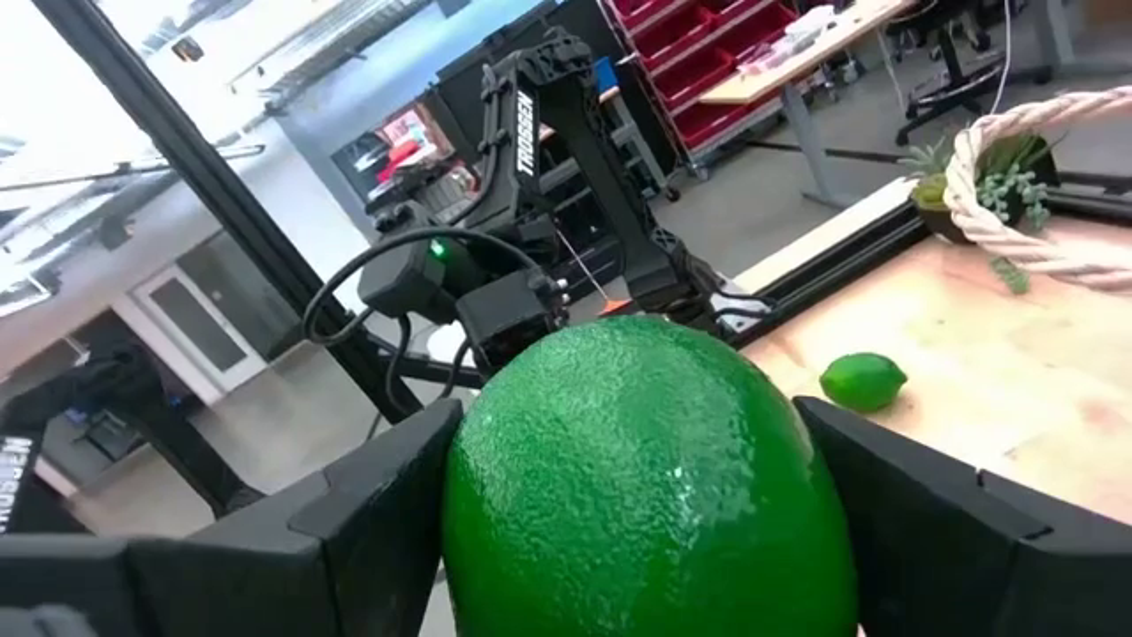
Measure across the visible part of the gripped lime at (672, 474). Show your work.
Actual span ≈ 5.6 cm
Opposite edges: (446, 474), (828, 474)
Apparent span = 828 - 446 = 382 px
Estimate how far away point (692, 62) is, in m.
3.76
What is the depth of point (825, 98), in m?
3.80
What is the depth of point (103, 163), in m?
4.06
